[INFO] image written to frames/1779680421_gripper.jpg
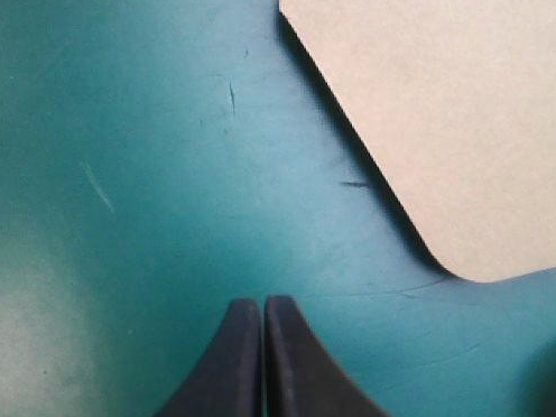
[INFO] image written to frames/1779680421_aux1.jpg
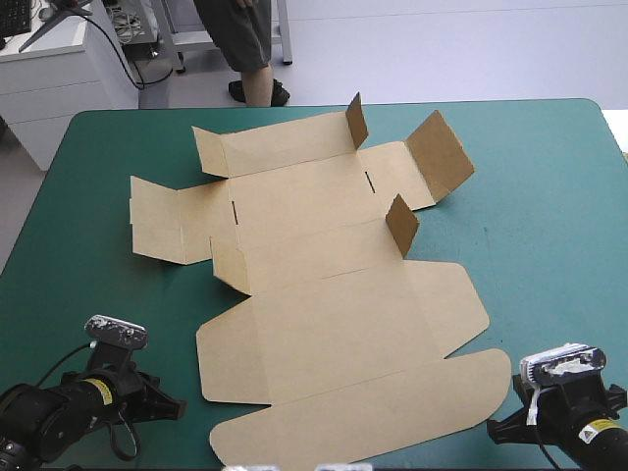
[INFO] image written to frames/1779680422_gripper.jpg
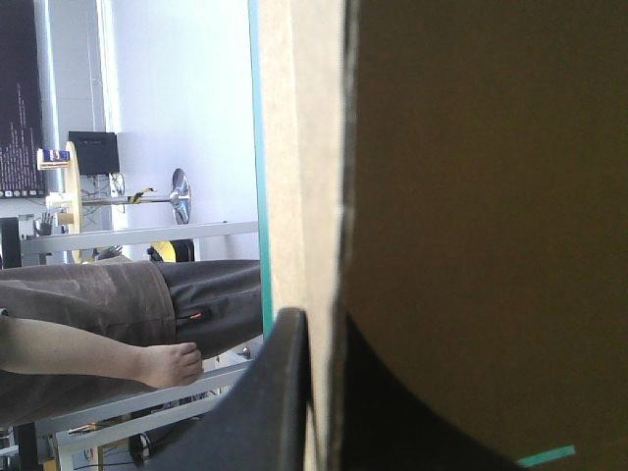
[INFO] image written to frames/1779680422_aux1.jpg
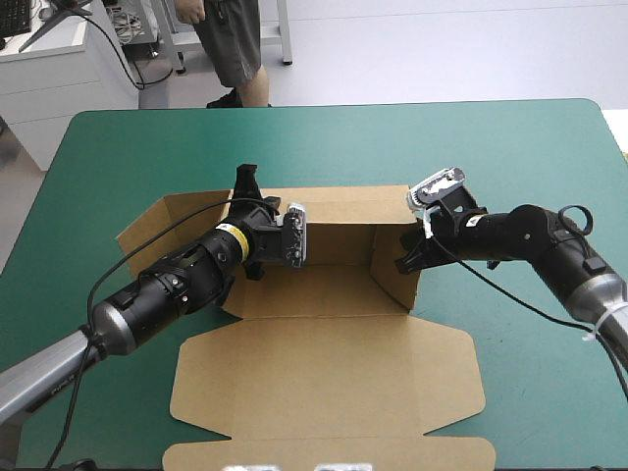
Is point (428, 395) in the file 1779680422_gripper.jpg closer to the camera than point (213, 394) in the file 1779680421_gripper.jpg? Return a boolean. False
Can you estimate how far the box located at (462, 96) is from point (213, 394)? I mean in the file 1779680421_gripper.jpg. Around 6 inches
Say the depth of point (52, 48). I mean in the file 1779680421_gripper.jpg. Around 7 inches
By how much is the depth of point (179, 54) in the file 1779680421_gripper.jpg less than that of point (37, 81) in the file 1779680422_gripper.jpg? 133 inches
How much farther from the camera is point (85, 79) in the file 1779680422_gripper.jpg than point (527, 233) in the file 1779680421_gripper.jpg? 139 inches
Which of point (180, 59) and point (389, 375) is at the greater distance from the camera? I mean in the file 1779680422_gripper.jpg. Point (180, 59)
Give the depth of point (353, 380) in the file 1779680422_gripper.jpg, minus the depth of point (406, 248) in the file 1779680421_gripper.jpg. -4 inches
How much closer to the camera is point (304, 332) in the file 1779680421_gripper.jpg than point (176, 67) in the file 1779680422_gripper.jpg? 107 inches
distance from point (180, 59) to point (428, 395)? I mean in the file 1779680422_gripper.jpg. Around 113 inches
